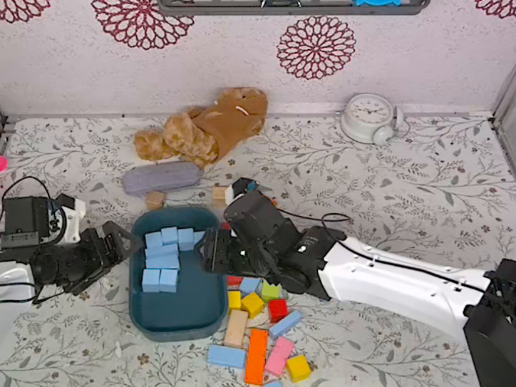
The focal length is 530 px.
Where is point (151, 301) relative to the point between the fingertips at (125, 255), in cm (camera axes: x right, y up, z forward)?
3.9, -8.9, 4.3
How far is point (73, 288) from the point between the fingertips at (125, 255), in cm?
10.8
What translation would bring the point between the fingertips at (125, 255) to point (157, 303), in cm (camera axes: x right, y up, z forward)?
5.0, -9.3, 4.2
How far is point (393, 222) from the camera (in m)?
1.06
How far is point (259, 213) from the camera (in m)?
0.66
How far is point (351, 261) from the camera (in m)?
0.60
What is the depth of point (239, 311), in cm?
91.0
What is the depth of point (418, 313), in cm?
54.8
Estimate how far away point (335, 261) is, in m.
0.61
